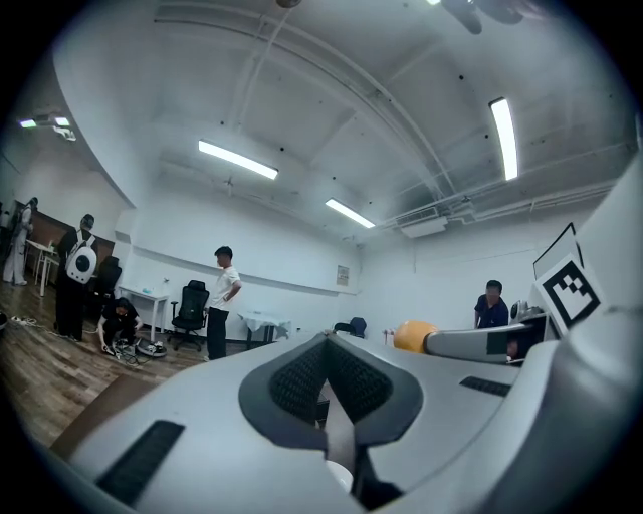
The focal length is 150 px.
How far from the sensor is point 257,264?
3.312 m

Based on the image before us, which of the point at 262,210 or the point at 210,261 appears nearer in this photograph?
the point at 210,261

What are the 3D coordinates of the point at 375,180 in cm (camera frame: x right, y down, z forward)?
(104.5, -159.4, 283.5)

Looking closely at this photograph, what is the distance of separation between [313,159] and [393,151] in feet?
4.540

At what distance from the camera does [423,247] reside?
3.531m

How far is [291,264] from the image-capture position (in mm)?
3780

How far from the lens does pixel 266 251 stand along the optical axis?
11.359 feet

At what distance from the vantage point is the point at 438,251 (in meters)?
3.202

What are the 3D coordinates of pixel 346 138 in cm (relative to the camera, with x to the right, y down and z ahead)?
(35.4, -194.2, 207.5)

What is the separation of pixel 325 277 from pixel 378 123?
144.06 inches

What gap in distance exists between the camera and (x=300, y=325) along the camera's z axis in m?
3.704

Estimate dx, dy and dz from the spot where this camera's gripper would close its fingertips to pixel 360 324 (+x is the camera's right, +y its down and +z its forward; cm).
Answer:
(95.7, 175.3, 372.4)

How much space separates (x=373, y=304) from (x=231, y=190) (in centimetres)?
476.3

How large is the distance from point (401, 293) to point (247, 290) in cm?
378.6

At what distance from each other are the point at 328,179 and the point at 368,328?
160.85 inches

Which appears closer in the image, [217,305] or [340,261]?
[217,305]

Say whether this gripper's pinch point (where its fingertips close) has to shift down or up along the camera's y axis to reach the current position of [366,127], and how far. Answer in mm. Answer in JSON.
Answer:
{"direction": "up", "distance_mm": 2030}

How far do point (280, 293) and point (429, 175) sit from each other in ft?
13.204

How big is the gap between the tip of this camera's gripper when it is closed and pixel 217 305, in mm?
2294

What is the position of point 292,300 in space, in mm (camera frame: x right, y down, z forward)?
(-788, 1084, 3704)

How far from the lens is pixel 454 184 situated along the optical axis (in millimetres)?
2385

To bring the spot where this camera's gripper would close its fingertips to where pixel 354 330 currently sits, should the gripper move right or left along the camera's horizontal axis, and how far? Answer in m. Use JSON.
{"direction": "right", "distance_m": 0.617}

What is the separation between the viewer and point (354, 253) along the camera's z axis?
5033mm

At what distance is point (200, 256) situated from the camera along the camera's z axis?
103.87 inches

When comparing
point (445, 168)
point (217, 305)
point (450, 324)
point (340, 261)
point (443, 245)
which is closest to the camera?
point (217, 305)

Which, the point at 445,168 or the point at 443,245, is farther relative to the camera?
the point at 443,245

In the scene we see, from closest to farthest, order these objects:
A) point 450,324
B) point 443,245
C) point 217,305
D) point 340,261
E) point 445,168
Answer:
point 217,305
point 445,168
point 450,324
point 443,245
point 340,261
